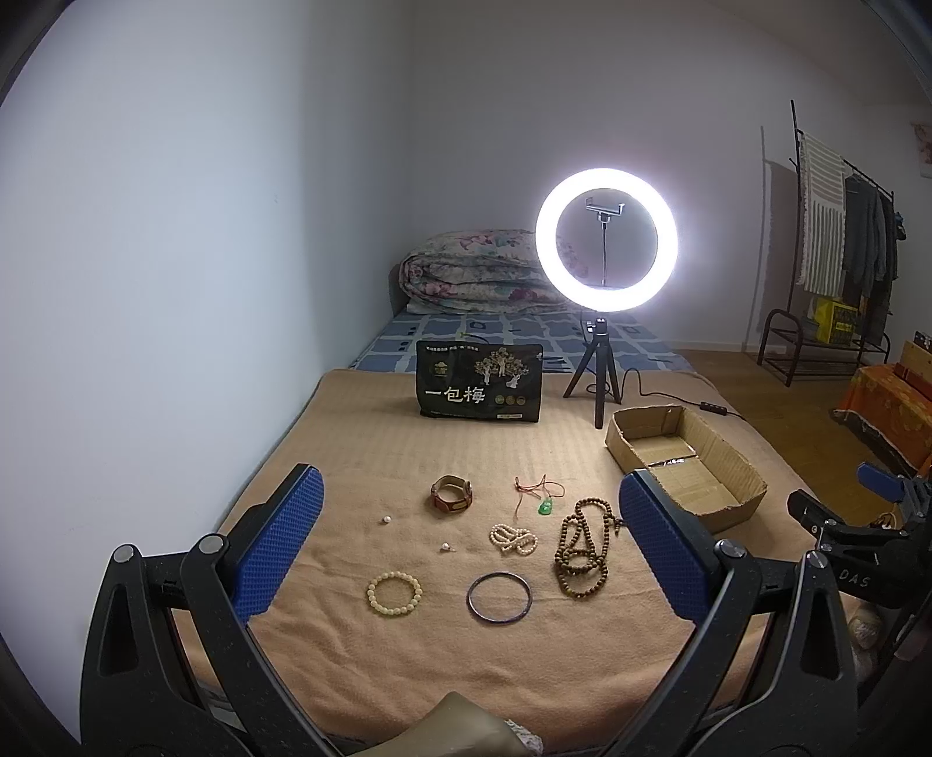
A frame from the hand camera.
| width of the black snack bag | 14 cm. |
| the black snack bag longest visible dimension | 23 cm. |
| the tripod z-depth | 65 cm. |
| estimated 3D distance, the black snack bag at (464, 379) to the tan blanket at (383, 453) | 20 cm. |
